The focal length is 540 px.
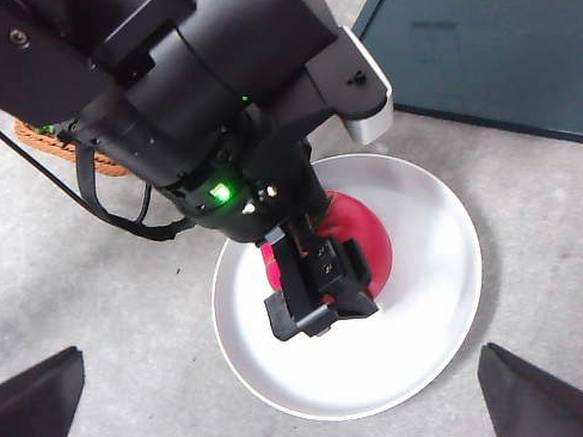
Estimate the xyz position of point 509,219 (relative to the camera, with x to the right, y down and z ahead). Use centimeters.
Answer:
(13.8, 0.1, 34.5)

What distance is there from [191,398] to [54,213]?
26.6 cm

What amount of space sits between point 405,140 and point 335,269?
17.9 cm

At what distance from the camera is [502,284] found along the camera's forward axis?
1.076ft

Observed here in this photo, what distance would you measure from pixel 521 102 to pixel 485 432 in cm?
21.9

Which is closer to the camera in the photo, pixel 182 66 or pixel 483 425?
pixel 182 66

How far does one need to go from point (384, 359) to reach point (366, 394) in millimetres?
24

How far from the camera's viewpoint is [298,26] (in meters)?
0.198

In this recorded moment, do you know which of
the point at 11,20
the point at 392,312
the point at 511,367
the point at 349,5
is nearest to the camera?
the point at 511,367

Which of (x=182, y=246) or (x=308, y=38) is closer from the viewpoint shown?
(x=308, y=38)

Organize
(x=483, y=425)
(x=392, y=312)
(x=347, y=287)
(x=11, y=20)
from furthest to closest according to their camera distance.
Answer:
(x=392, y=312) > (x=483, y=425) > (x=347, y=287) > (x=11, y=20)

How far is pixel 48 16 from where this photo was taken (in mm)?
174

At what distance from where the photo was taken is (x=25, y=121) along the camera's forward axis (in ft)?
0.658

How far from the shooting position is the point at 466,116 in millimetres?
385

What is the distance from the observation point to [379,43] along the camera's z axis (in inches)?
17.90

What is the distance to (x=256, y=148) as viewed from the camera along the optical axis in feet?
0.785

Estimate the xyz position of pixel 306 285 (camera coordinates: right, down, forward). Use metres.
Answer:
(0.007, 0.033, 0.264)

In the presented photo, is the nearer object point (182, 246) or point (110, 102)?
point (110, 102)

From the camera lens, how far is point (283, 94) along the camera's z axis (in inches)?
8.91

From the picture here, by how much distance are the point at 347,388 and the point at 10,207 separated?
1.407 feet

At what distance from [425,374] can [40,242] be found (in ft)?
1.294

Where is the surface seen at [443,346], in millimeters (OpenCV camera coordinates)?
(89, 75, 314)

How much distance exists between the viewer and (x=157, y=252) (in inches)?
17.91
